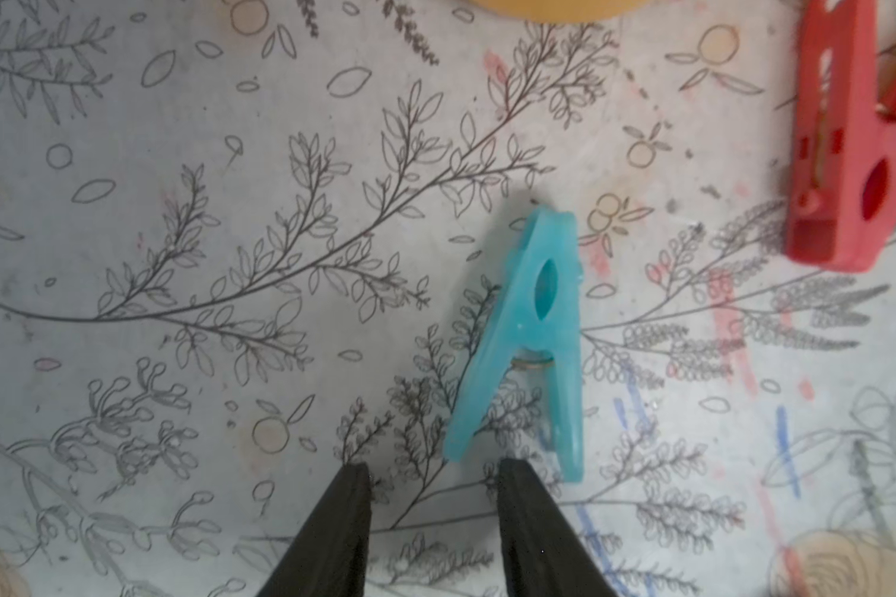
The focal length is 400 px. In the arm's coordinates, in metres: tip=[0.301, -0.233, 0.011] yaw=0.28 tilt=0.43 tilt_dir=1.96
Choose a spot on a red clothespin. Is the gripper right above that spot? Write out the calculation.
Red clothespin: pixel (867, 143)
Spot straight below the gripper: (426, 473)
Error right in the image ≈ 0.086 m
Error up in the image ≈ 0.070 m
Image right, in the arm's axes = (cos(yaw), sin(yaw)) = (cos(0.28), sin(0.28)) = (0.961, 0.276)
Image up, in the arm's axes = (-sin(yaw), cos(yaw)) = (-0.276, 0.961)
Move = error right × image right + error up × image up = 0.086 × (0.961, 0.276) + 0.070 × (-0.276, 0.961) = (0.063, 0.091) m
Target = tip + move = (0.301, -0.233) + (0.063, 0.091) = (0.364, -0.142) m
Length of the move = √(0.063² + 0.091²) = 0.111 m
Lined up (within 0.02 m)? 0.111 ≥ 0.02, so no
